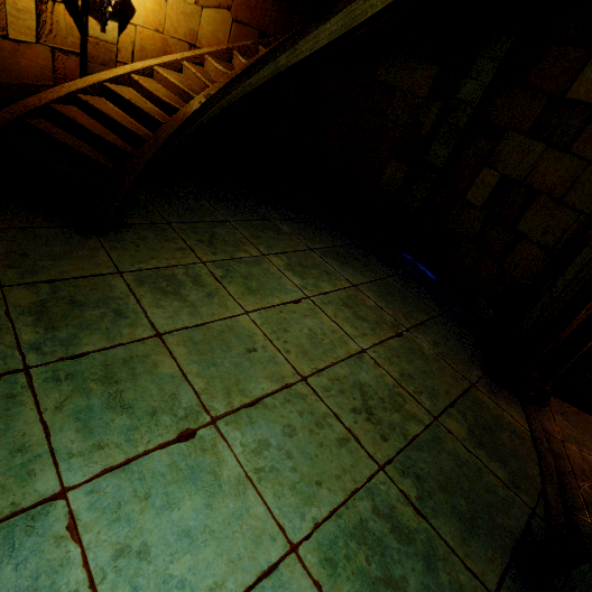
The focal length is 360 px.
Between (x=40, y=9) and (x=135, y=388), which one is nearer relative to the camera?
(x=135, y=388)

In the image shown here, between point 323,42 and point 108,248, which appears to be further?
point 323,42

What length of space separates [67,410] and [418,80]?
300 inches

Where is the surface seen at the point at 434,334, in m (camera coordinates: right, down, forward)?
(2.14, 0.58, 5.62)

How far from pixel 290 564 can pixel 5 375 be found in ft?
8.46

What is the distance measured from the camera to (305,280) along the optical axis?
5.59 metres

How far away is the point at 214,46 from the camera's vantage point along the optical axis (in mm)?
6620

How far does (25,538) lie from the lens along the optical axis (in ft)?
7.06

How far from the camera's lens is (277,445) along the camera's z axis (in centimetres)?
319

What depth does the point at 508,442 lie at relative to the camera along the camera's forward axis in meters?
4.24

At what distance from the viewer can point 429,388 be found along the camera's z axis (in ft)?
14.9

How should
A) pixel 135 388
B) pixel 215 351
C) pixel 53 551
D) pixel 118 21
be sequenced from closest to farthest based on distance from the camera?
pixel 53 551
pixel 135 388
pixel 215 351
pixel 118 21

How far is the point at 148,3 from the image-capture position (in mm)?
5886

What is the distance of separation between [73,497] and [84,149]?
471cm

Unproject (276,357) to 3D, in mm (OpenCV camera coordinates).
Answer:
(-221, 672, 4045)

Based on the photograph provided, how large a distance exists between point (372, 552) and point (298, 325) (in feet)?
8.07

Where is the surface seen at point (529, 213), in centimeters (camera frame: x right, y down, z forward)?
(366, -130, 561)

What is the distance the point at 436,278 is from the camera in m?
7.19

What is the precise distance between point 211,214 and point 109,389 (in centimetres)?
397

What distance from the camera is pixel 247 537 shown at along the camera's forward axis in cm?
256

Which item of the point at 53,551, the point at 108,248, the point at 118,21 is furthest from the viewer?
the point at 118,21

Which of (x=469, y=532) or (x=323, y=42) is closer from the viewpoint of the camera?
(x=469, y=532)

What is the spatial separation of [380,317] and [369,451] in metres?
2.37
